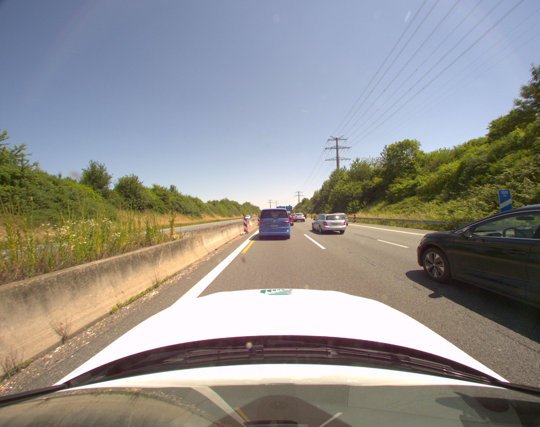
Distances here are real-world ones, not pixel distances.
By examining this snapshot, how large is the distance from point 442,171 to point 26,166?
46.3 meters

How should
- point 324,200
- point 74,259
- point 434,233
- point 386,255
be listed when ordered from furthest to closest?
point 324,200 → point 386,255 → point 434,233 → point 74,259

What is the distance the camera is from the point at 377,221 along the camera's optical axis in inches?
1040

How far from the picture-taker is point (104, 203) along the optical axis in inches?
1230

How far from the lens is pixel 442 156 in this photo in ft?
90.3

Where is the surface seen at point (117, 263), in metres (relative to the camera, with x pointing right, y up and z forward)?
(-2.71, -0.88, 3.50)

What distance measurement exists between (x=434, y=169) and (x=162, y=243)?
3645 cm

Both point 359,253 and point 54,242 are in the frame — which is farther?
point 359,253

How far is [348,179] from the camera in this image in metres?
49.0

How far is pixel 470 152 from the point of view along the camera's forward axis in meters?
20.6

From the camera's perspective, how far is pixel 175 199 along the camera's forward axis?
59242mm

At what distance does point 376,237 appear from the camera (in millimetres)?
11895

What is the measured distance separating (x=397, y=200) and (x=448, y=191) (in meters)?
8.94

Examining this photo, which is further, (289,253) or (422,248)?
(289,253)

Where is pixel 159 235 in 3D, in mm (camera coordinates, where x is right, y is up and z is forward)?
(-3058, -610, 5397)

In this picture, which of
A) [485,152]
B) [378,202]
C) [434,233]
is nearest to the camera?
[434,233]

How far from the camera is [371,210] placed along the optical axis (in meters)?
34.6

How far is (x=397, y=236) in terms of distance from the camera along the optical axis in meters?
12.1

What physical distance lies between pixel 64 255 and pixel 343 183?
174 ft

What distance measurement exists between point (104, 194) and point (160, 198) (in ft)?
54.0

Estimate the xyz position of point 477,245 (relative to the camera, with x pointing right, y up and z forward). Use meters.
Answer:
(3.48, -0.55, 3.44)

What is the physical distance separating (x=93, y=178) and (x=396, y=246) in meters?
42.1

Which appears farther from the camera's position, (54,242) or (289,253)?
(289,253)
